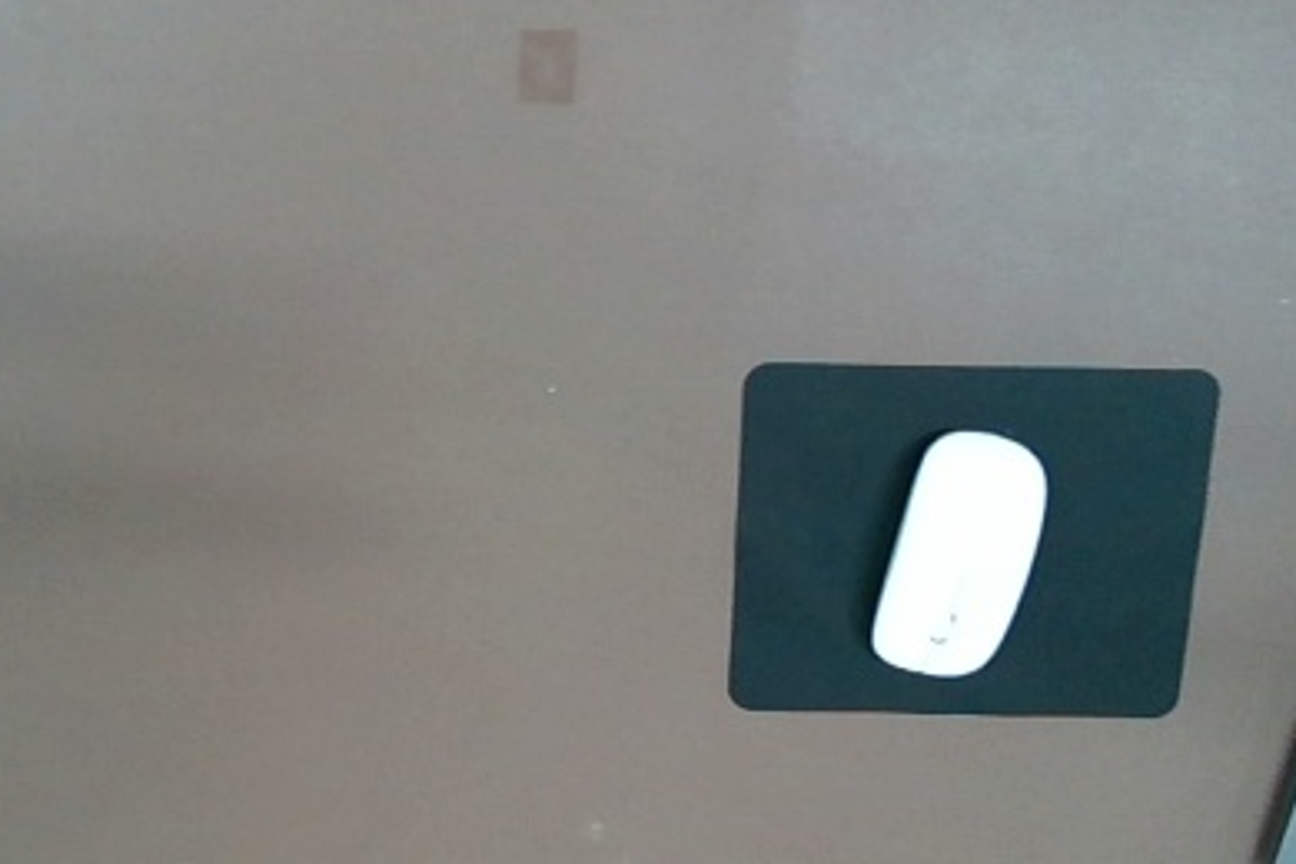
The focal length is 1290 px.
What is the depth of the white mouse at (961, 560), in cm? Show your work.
Actual size ≈ 11.0 cm
Edges: (928, 673), (998, 437)
Apparent size = √((998 − 928)² + (673 − 437)²) = 246 px
Distance from the camera = focal length × actual size / apparent size = 1290 × 11.0 / 246 = 57.7 cm
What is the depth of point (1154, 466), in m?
0.57
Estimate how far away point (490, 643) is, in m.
0.60
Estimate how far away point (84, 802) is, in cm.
62.2
